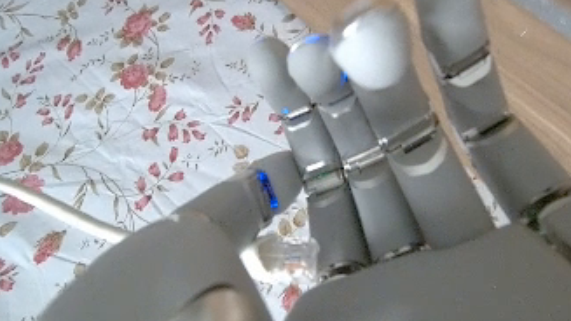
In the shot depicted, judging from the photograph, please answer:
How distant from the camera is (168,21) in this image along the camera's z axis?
0.708 metres

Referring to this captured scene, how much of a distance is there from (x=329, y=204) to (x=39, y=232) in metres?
0.581

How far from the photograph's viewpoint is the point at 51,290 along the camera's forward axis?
53.6cm

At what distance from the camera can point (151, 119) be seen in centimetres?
62.9

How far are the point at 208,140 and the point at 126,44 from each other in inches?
9.75

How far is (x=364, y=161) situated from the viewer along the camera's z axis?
118 millimetres

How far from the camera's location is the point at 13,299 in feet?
1.771

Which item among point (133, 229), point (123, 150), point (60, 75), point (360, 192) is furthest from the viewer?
point (60, 75)

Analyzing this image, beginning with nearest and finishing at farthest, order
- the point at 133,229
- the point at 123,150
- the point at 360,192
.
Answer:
1. the point at 360,192
2. the point at 133,229
3. the point at 123,150

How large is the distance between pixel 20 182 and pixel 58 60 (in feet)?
0.694

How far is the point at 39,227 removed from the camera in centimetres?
58.2

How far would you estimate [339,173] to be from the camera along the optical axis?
124 mm

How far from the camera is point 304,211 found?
0.517 meters

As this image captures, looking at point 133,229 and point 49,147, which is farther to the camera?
point 49,147

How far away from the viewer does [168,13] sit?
717mm

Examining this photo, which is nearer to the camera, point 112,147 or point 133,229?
point 133,229

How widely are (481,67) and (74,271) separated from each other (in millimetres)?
570

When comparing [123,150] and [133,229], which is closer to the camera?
[133,229]

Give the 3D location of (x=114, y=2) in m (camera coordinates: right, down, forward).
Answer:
(-0.308, -0.266, 0.752)

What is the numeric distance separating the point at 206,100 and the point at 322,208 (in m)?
0.530

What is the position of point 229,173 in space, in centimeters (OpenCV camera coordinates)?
(-7.6, 1.7, 56.3)

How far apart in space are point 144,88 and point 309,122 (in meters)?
0.591

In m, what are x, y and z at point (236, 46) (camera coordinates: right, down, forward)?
(-0.077, -0.175, 0.658)
